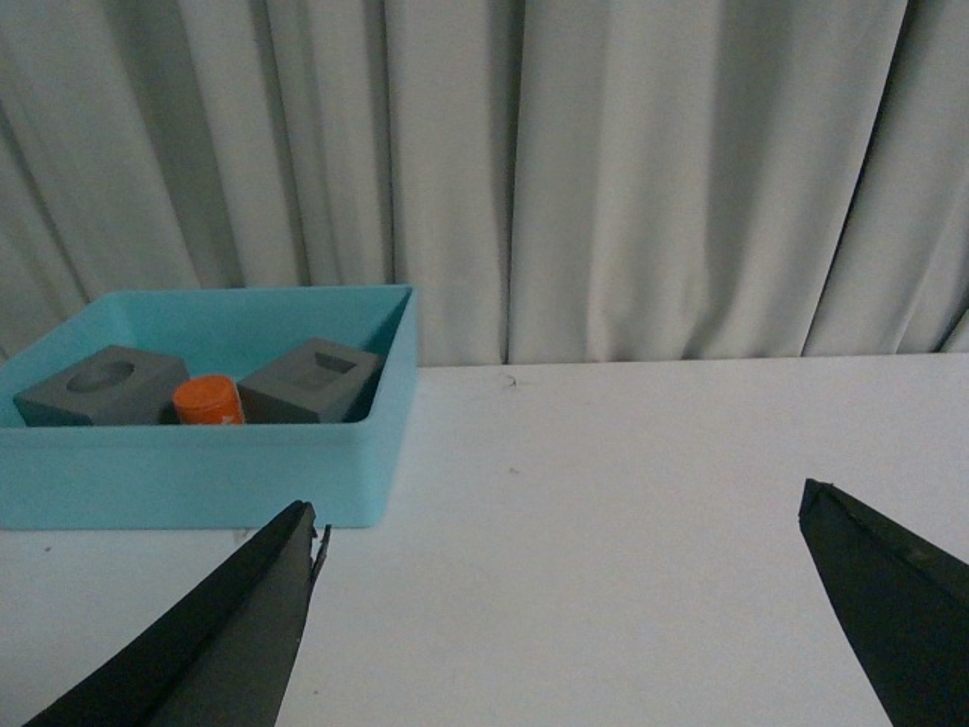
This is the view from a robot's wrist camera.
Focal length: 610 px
[request] Measure the gap from the fingertips to the orange cylinder.
A. 19.4 cm
B. 199.7 cm
C. 91.8 cm
D. 42.2 cm
[reply] D.
